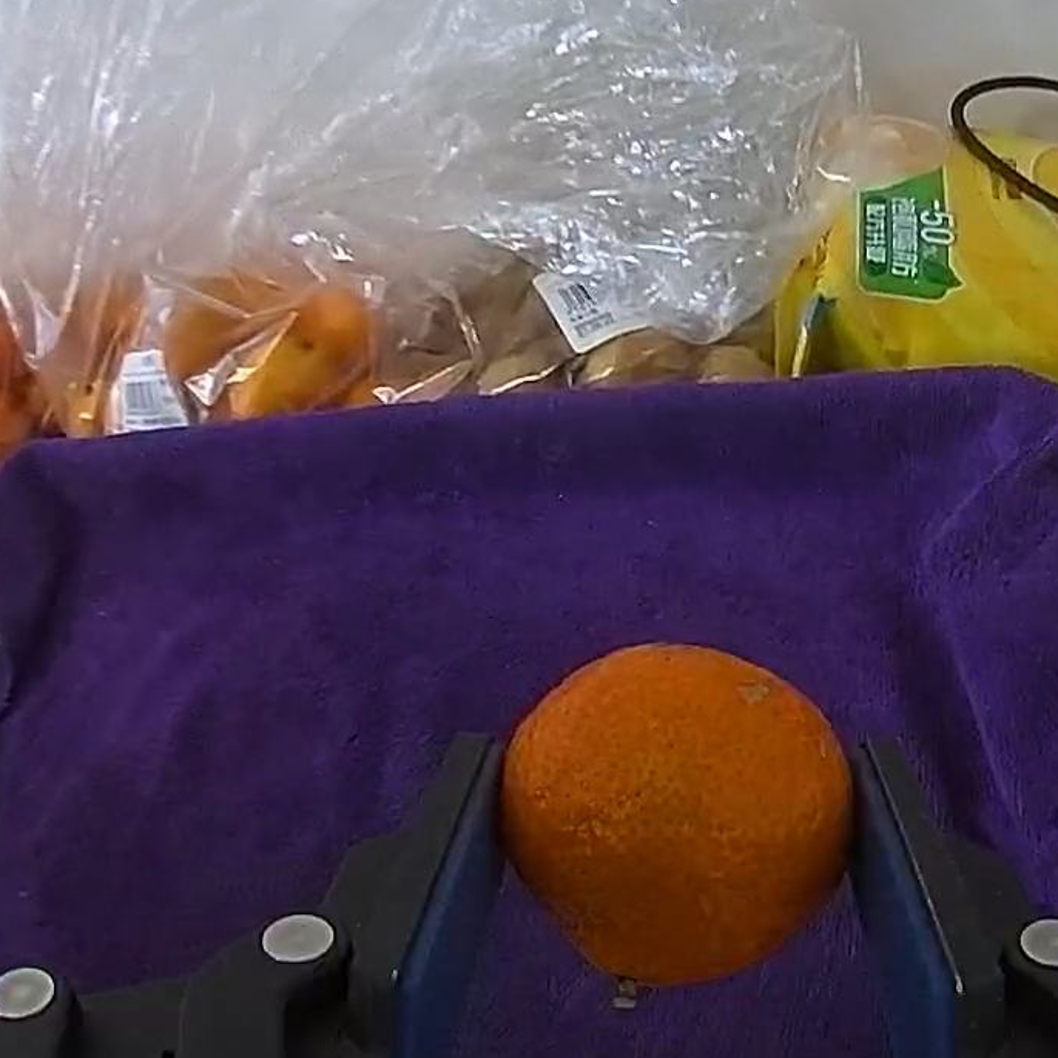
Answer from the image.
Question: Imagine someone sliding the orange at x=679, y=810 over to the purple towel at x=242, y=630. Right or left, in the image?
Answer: Left.

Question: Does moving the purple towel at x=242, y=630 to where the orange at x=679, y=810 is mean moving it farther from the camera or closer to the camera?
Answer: Closer.

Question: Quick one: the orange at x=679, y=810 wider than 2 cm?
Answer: Yes.

